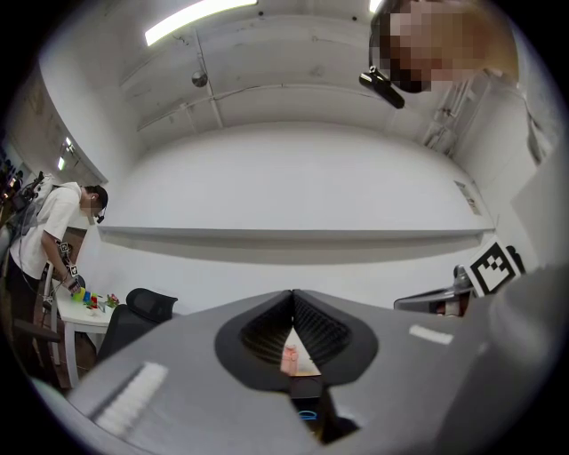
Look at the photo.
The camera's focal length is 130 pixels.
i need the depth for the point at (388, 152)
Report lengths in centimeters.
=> 111 centimeters
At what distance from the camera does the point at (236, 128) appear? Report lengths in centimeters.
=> 144 centimeters
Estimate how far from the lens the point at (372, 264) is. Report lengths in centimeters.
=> 72 centimeters
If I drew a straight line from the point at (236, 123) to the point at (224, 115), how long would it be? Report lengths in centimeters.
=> 20 centimeters
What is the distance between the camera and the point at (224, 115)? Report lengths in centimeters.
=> 135 centimeters
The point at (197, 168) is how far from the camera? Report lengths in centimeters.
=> 104 centimeters
